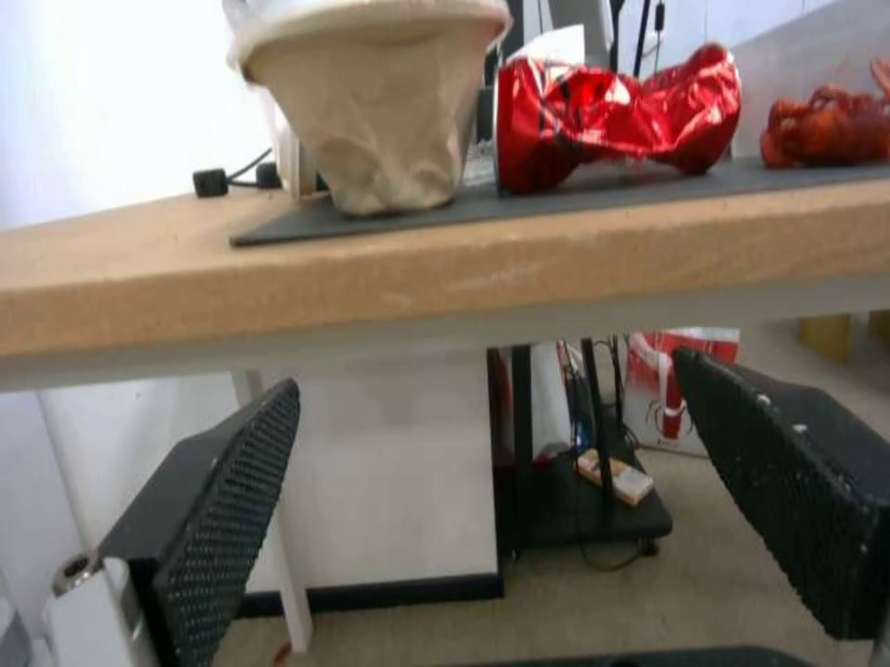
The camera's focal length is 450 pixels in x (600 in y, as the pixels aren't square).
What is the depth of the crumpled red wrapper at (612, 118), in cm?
22.7
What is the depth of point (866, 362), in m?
1.771
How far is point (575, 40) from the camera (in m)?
0.667
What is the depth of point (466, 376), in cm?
89.0
